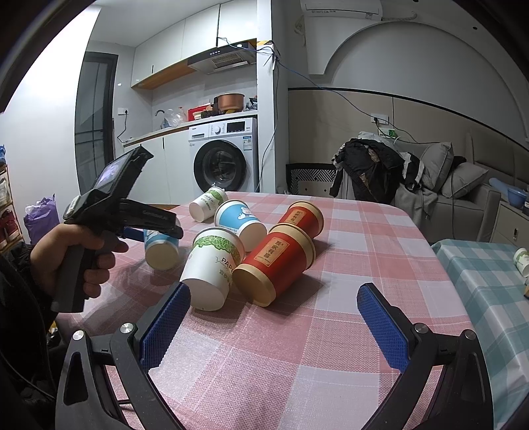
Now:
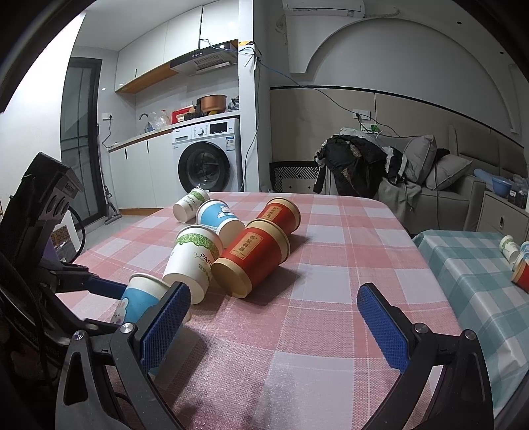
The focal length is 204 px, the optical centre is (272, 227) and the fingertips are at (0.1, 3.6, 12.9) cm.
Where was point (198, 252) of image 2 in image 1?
[219, 257]
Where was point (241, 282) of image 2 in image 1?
[265, 290]
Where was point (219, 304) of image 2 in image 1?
[239, 312]
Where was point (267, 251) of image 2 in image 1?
[293, 258]
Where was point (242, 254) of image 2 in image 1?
[268, 260]
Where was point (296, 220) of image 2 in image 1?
[319, 225]
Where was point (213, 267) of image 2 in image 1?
[234, 273]
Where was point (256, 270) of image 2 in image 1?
[281, 278]
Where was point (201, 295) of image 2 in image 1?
[221, 301]
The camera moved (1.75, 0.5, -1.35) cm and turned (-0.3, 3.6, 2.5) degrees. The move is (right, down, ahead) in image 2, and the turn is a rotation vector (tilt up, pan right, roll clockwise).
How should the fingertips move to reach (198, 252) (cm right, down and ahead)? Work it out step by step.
Match in image 1: (219, 257)
Lens distortion: small
Corrected for the turn = (219, 257) rotated by (0.3, -3.6, -2.5) degrees = (206, 259)
Disparity in x = 206 - 198 = 8 px, too small to triangulate
Depth by eye ≈ 23.4 cm
Right of the camera ≈ -9.0 cm
Down from the camera ≈ 3.0 cm
From the fingertips = (right, down, depth) - fingertips = (-9.0, 3.0, 23.4) - (0.1, 3.6, 12.9) = (-9.1, -0.6, 10.5) cm
Between the fingers? no
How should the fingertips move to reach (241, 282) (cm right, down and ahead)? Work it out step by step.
Match in image 1: (265, 290)
Lens distortion: too large to triangulate
Depth by eye ≈ 21.9 cm
Right of the camera = (x - centre x) * depth / focal length = (241 - 272) * 21.9 / 204 = -3.3 cm
Down from the camera = (y - centre y) * depth / focal length = (282 - 227) * 21.9 / 204 = 5.9 cm
From the fingertips = (right, down, depth) - fingertips = (-3.3, 5.9, 21.9) - (0.1, 3.6, 12.9) = (-3.4, 2.3, 9.0) cm
Between the fingers? no
